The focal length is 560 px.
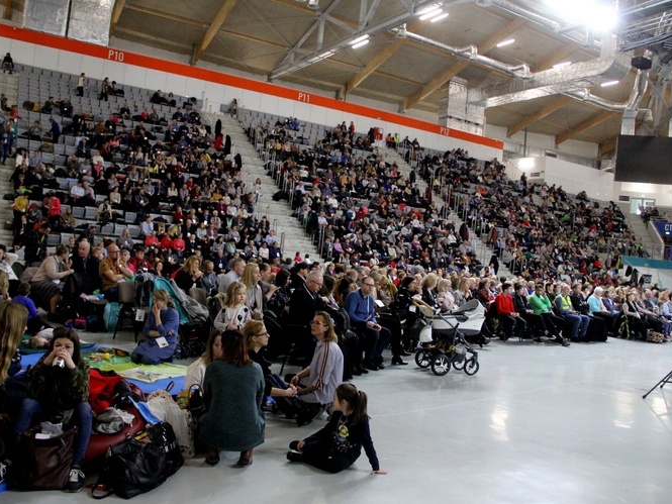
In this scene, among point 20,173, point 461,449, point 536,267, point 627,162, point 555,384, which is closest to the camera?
point 461,449

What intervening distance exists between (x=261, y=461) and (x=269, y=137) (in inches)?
678

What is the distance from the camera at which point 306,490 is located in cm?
346

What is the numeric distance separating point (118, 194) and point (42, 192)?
5.08 feet

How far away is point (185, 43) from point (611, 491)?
72.5 ft

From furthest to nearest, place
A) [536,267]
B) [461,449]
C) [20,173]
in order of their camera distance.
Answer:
1. [536,267]
2. [20,173]
3. [461,449]

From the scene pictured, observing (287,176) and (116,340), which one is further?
(287,176)

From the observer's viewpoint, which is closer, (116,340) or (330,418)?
(330,418)

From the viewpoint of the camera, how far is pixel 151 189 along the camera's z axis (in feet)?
45.6

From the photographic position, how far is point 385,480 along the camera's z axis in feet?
12.1

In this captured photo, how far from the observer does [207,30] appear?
20464 mm

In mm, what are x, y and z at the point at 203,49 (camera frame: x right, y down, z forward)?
(-4979, -7608, 21014)

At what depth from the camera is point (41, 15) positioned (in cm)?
1742

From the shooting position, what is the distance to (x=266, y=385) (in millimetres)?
4847

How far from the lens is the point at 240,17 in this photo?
19807 mm

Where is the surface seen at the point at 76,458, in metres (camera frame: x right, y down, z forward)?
(-1.56, 1.24, 3.36)

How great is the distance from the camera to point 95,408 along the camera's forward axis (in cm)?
398

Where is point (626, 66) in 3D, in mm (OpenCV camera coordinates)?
(8891, -5700, 16957)

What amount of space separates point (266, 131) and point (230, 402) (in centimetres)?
1748

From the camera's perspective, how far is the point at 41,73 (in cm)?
1859

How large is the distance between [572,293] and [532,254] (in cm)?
861

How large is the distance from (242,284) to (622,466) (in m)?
3.80
